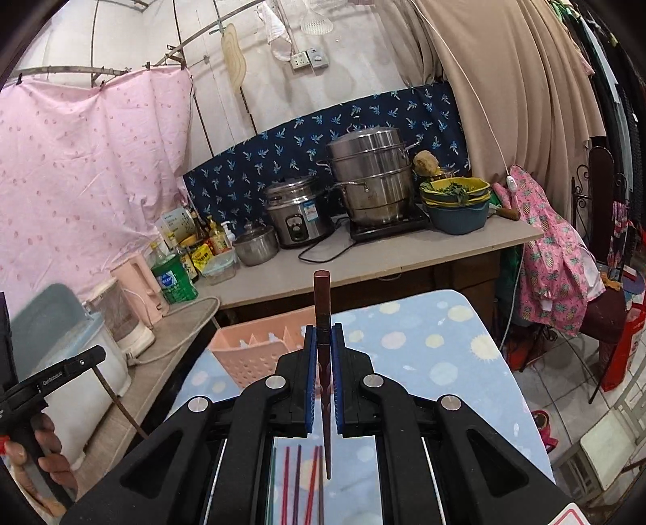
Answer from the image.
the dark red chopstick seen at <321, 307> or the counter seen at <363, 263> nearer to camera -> It looks like the dark red chopstick is nearer.
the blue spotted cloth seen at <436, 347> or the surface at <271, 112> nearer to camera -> It looks like the blue spotted cloth seen at <436, 347> is nearer.
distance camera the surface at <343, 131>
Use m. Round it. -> It's 1.02 m away.
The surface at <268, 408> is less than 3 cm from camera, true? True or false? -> False
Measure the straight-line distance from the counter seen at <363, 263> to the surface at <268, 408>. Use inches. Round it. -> Approximately 27 in.
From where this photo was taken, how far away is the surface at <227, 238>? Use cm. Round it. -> The camera is 117 cm from the surface at <227, 238>.
